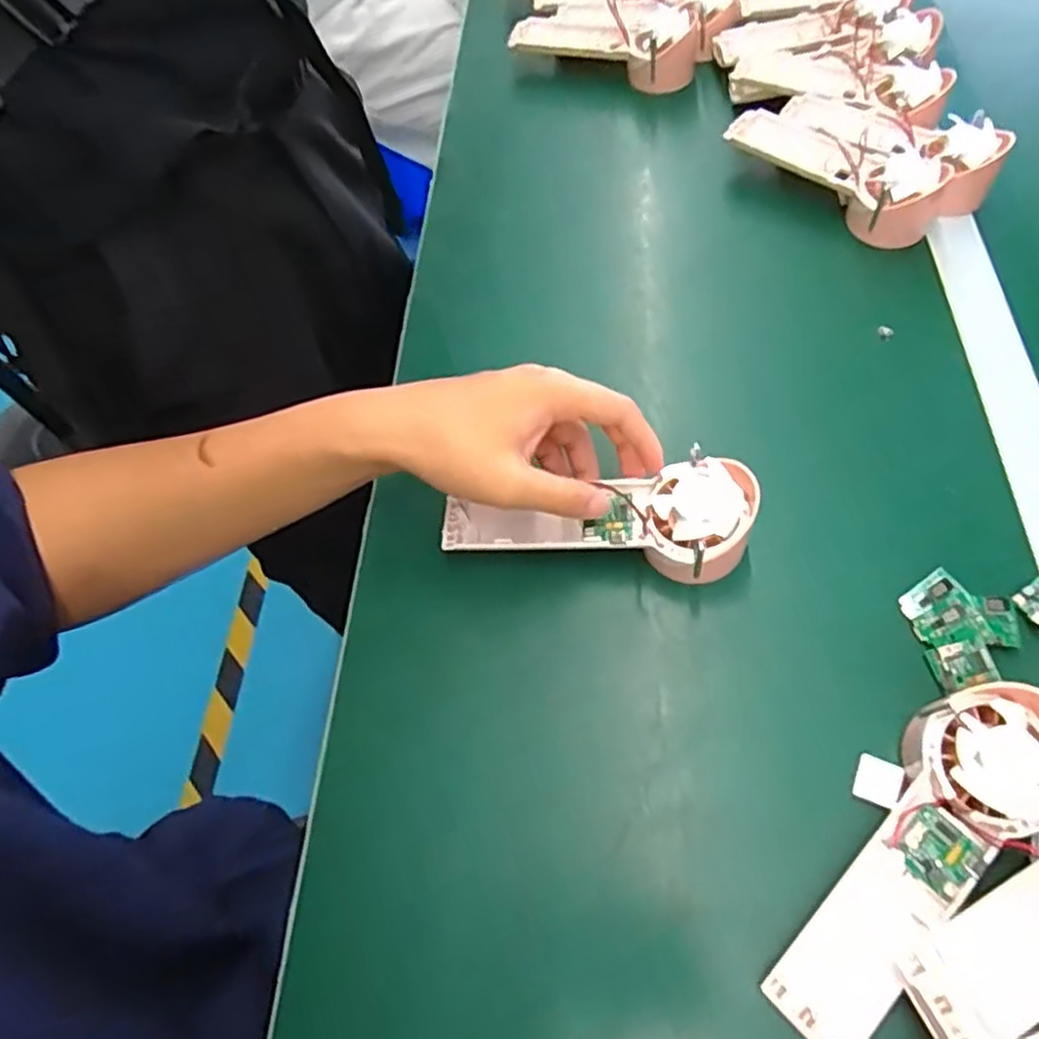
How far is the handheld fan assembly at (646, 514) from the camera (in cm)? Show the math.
Opposite edges: (447, 498), (750, 536)
Real size ≈ 17.7 cm
Size in the image = √((750 − 447)² + (536 − 498)²) = 305 px
Focal length ≈ 710 px
Depth = focal length × real size ÷ size in the image = 710 × 17.7 ÷ 305 = 41.2 cm
